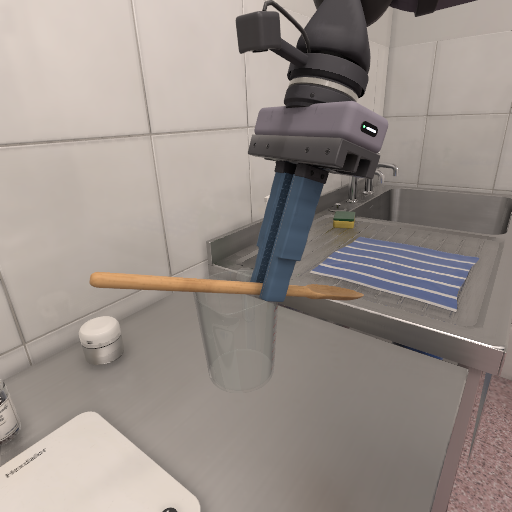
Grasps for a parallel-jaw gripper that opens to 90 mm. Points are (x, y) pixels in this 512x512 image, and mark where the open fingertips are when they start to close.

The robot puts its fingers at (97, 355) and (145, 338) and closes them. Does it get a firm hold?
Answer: No

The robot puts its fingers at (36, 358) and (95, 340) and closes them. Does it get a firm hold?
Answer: No

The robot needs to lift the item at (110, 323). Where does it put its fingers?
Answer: [[74, 348], [127, 332]]

